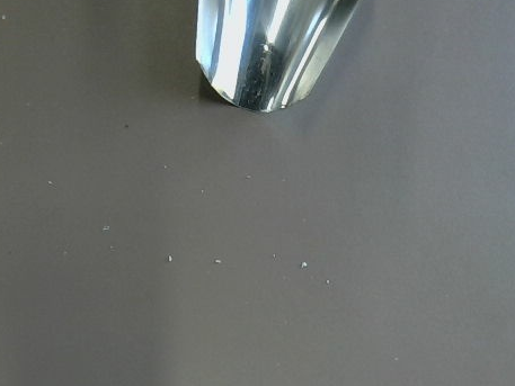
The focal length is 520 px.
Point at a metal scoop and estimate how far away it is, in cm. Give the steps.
Pixel: (267, 36)
Edges: (196, 47), (334, 47)
Apparent size = 334 - 196 = 138 px
Real size ≈ 7.6 cm
Depth = focal length * real size / apparent size = 520 * 7.6 / 138 = 28.6 cm
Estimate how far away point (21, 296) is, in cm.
31.5
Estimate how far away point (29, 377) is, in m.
0.32
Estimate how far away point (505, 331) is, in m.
0.32
